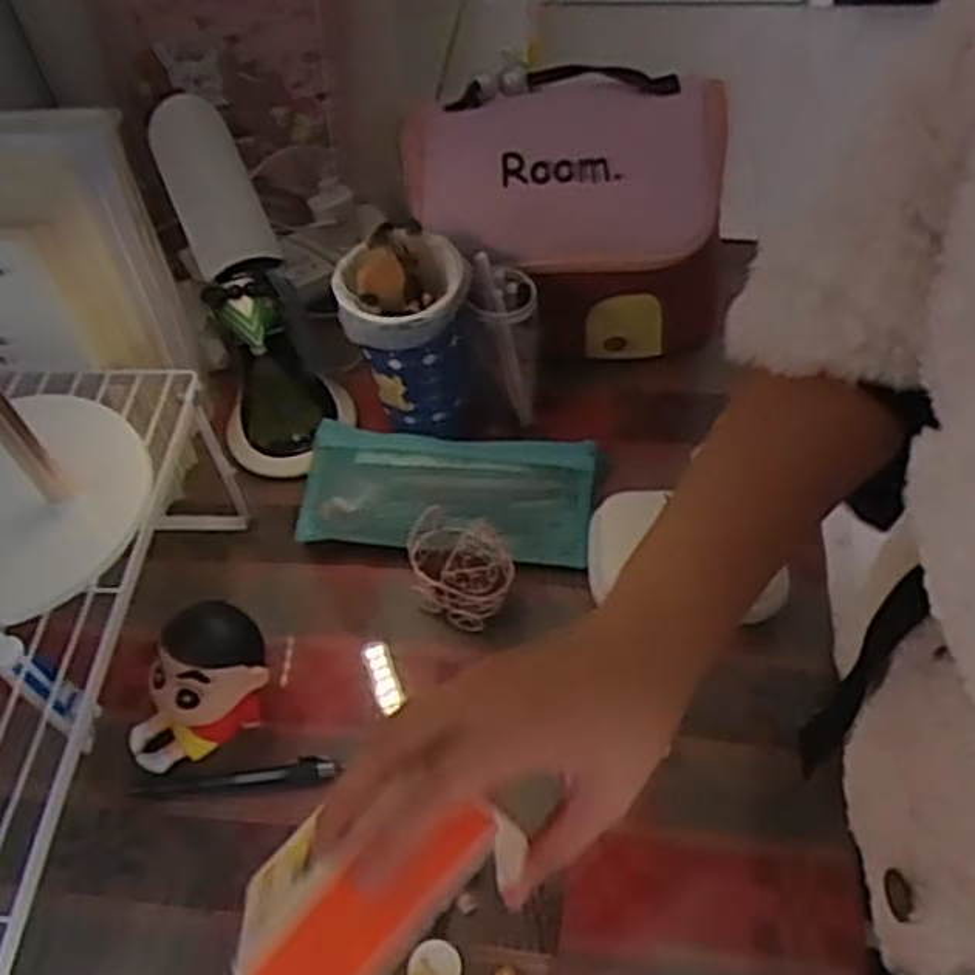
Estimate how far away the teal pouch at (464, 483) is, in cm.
69.1
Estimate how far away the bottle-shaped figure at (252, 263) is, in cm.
63.9
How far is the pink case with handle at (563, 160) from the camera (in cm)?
68.3
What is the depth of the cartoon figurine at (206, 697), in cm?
59.1
